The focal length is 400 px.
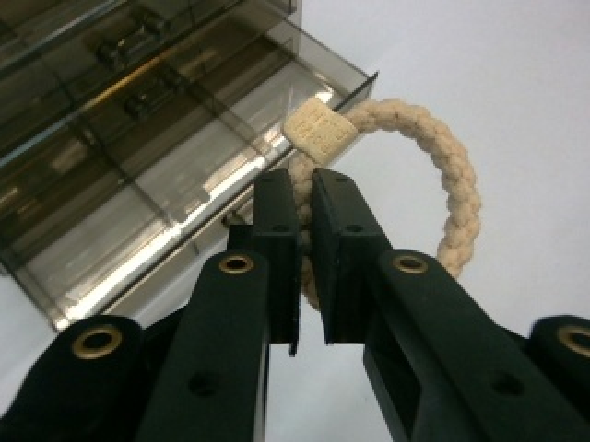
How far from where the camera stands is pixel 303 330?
0.21 meters

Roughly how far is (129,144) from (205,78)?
0.07 meters

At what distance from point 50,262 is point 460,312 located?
0.720 ft

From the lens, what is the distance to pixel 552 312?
0.705 feet

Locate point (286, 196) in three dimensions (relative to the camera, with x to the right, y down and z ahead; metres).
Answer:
(-0.002, -0.006, 0.098)

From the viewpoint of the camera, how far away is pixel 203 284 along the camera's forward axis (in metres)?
0.07

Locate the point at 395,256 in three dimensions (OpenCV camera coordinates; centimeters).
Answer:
(1.9, 0.7, 7.9)

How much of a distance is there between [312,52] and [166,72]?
10.8 cm

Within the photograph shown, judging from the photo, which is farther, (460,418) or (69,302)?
(69,302)

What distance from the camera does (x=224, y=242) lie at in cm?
22.8

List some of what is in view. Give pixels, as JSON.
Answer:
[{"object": "cream braided hair tie", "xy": [426, 174]}]

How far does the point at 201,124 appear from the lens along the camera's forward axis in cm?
26.0

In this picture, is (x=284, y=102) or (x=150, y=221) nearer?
(x=150, y=221)

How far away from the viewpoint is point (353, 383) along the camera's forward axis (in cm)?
19.5

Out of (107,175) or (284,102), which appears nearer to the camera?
(107,175)

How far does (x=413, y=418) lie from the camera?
2.74 inches

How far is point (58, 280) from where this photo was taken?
0.687 ft

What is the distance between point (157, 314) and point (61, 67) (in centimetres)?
12.5
